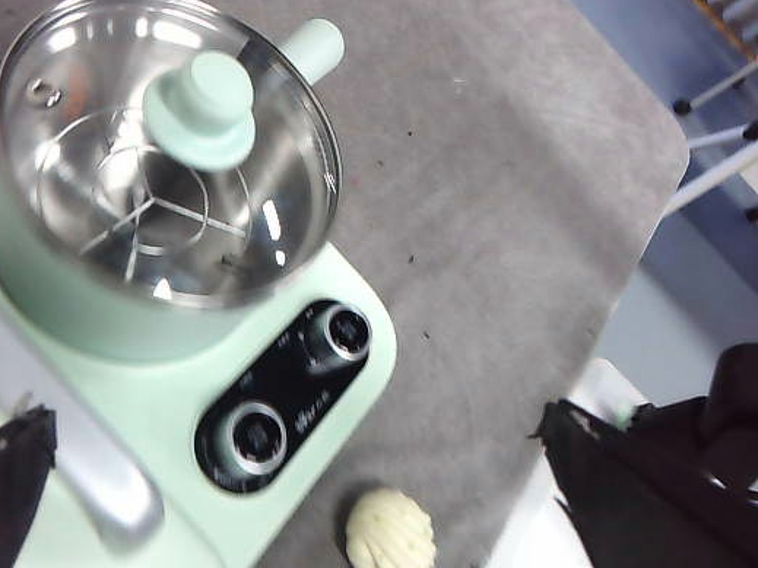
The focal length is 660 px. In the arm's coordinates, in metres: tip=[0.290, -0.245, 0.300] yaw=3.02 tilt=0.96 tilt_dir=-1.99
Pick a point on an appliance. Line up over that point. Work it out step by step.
Appliance: pixel (221, 392)
Spot straight below the gripper: (138, 546)
Gap right in the image ≈ 0.042 m
Gap up in the image ≈ 0.084 m
Image right, in the arm's axes = (cos(yaw), sin(yaw)) = (cos(3.02), sin(3.02)) = (-0.993, 0.121)
Image up, in the arm's axes = (-sin(yaw), cos(yaw)) = (-0.121, -0.993)
Move = gap right · image right + gap up · image up = 0.042 · (-0.993, 0.121) + 0.084 · (-0.121, -0.993) = (-0.052, -0.078) m
Target = tip + move = (0.290, -0.245) + (-0.052, -0.078) = (0.238, -0.323) m
Distance to move = √((-0.052)² + (-0.078)²) = 0.094 m
Already lined up (within 0.02 m)? 0.094 ≥ 0.02, so no
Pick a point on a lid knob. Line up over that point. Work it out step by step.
Lid knob: pixel (197, 104)
Spot straight below the gripper: (138, 546)
Gap right in the image ≈ -0.012 m (measured parallel to the ground, though from here the point appears right of the landing spot)
Gap up in the image ≈ 0.150 m
Image right, in the arm's axes = (cos(yaw), sin(yaw)) = (cos(3.02), sin(3.02)) = (-0.993, 0.121)
Image up, in the arm's axes = (-sin(yaw), cos(yaw)) = (-0.121, -0.993)
Move = gap right · image right + gap up · image up = -0.012 · (-0.993, 0.121) + 0.150 · (-0.121, -0.993) = (-0.006, -0.150) m
Target = tip + move = (0.290, -0.245) + (-0.006, -0.150) = (0.284, -0.395) m
Distance to move = √((-0.006)² + (-0.150)²) = 0.150 m
Already lined up (within 0.02 m)? 0.150 ≥ 0.02, so no
